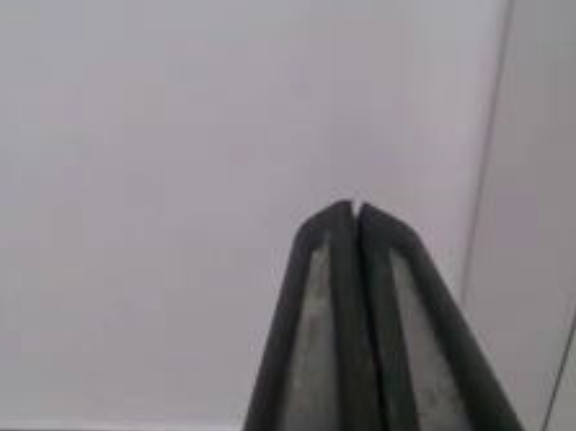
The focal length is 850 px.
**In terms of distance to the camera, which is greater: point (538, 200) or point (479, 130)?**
point (479, 130)

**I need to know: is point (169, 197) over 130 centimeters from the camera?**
No.

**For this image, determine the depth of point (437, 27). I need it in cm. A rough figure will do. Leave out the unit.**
81

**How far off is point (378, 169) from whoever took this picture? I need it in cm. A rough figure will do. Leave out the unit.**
90

